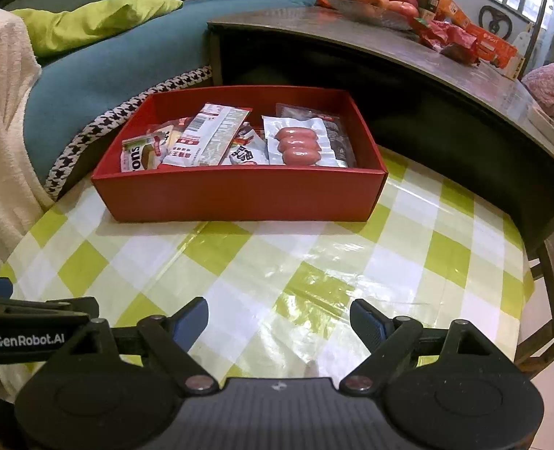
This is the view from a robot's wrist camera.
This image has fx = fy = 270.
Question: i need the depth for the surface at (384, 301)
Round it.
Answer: 22 cm

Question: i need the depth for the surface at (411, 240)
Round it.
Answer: 26 cm

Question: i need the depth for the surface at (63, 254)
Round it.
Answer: 24 cm

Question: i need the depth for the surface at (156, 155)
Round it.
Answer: 25 cm

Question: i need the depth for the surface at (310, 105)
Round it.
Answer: 35 cm

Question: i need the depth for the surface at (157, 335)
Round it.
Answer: 8 cm

